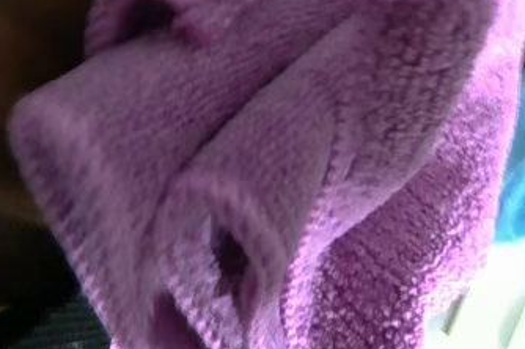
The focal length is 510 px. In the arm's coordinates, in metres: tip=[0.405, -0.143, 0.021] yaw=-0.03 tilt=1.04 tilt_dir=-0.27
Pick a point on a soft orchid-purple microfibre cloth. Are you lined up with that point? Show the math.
Soft orchid-purple microfibre cloth: pixel (260, 153)
Where the gripper would land if lowered vertically: (310, 292)
Gap right in the image ≈ -0.007 m
Gap up in the image ≈ 0.040 m
Image right, in the arm's axes = (cos(yaw), sin(yaw)) = (cos(-0.03), sin(-0.03)) = (1.000, -0.030)
Image up, in the arm's axes = (-sin(yaw), cos(yaw)) = (0.030, 1.000)
Move = gap right × image right + gap up × image up = -0.007 × (1.000, -0.030) + 0.040 × (0.030, 1.000) = (-0.006, 0.040) m
New position = tip + move = (0.405, -0.143) + (-0.006, 0.040) = (0.399, -0.103) m
Length of the move = √((-0.006)² + 0.040²) = 0.040 m
Lined up (within 0.02 m)? 0.040 ≥ 0.02, so no
